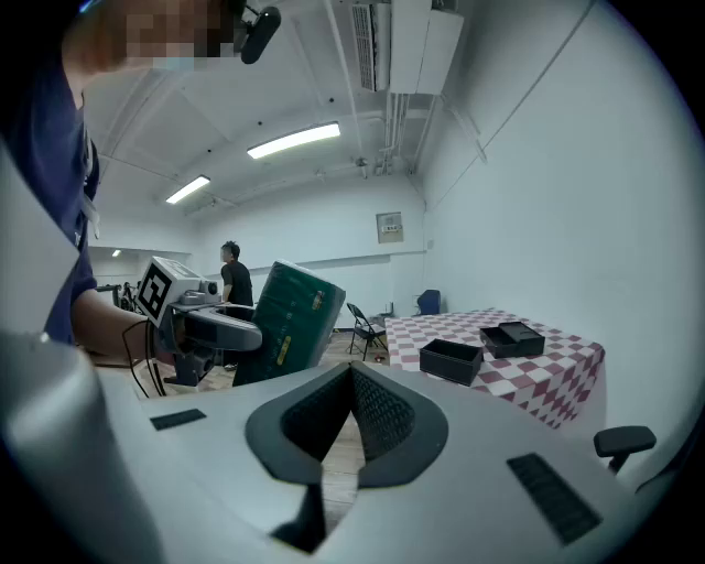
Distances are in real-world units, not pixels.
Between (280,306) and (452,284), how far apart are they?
2.500m

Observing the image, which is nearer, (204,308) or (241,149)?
(204,308)

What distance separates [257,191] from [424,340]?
13.589ft

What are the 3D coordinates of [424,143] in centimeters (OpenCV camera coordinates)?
(112.0, -211.7, 202.2)

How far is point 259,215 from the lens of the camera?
338.5 cm

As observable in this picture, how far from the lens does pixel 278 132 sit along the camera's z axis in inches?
75.02

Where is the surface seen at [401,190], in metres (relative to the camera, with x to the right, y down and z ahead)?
(0.961, -1.766, 2.939)

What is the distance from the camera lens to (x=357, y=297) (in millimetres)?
3225

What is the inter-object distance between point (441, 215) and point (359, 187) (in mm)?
1677

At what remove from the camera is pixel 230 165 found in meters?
2.334

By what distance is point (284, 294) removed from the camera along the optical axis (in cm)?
15.4

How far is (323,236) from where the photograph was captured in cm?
320.6

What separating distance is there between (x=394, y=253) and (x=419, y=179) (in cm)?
160.9

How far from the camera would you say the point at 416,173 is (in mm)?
2841

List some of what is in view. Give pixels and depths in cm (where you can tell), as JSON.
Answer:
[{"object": "person", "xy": [231, 275]}, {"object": "packet", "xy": [285, 321], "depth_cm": 15.2}, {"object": "container", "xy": [452, 360], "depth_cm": 48.9}]

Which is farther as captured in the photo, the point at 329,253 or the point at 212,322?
the point at 329,253

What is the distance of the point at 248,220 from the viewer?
3.436 m

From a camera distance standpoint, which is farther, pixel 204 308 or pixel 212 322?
pixel 204 308
